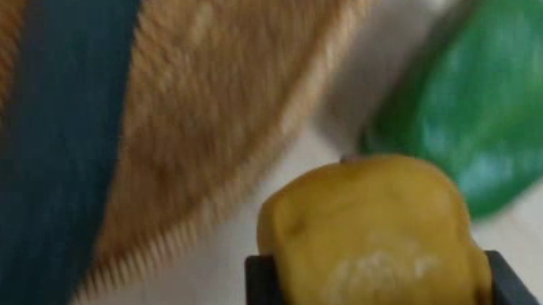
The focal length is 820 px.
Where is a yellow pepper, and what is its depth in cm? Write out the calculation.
Pixel: (385, 283)
Endpoints: (284, 297), (491, 285)
Size in pixels = √((491 - 284)² + (297 - 285)²) = 207 px
Physical size ≈ 4.3 cm
Depth = focal length · physical size / size in pixels = 820 · 4.3 / 207 = 17.0 cm
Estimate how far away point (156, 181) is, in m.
0.301
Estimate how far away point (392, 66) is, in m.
0.337
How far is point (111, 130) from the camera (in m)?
0.230
